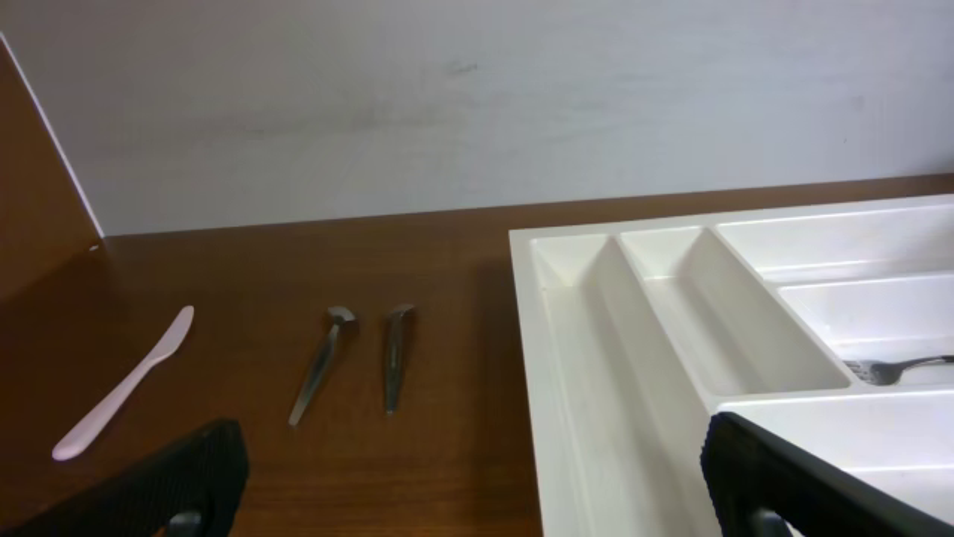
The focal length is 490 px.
Seen from the camera, which direction should I sweep my arm to get from the silver metal fork seen at (880, 373) over to the long shiny metal handle seen at (319, 364): left or right?
left
In the camera's view, shifting the gripper which way, right or left, would narrow the sideways gap to the silver metal fork seen at (880, 373)?
right
If the gripper must move toward the long shiny metal handle seen at (319, 364), should it shift left or right in the camera image?
left
